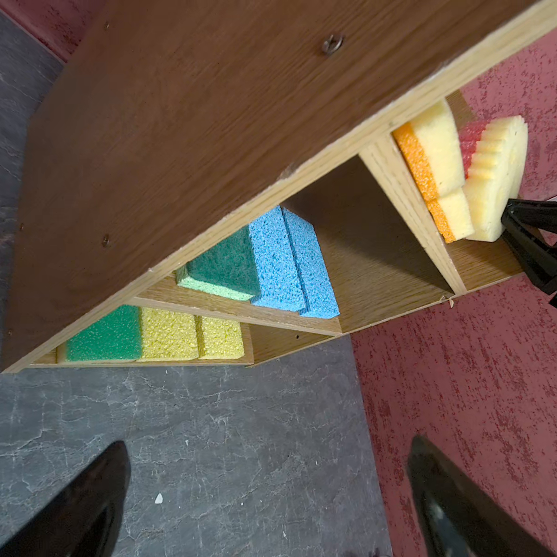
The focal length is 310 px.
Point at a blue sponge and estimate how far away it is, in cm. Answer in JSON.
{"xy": [320, 300], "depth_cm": 36.1}
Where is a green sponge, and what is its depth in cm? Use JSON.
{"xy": [221, 273], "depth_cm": 22.5}
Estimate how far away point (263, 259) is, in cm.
29.0
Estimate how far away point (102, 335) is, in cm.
29.6
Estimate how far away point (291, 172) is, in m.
0.114
